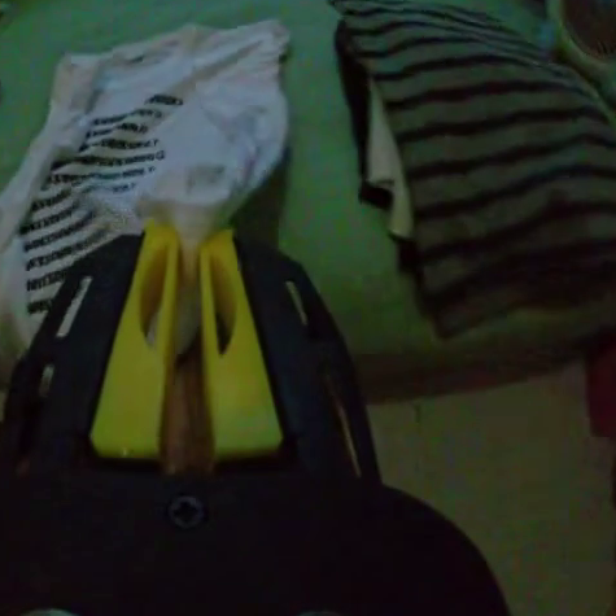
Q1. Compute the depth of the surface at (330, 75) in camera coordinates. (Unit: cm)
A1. Around 54.2cm.

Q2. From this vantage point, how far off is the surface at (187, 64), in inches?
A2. The depth is 21.6in.

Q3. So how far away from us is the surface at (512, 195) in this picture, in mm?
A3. It's about 380mm away.

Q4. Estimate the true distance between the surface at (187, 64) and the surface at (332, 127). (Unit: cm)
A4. Roughly 32.2cm.

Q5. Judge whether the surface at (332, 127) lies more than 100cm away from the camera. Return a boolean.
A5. False

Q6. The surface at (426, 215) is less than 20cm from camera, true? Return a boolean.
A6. False

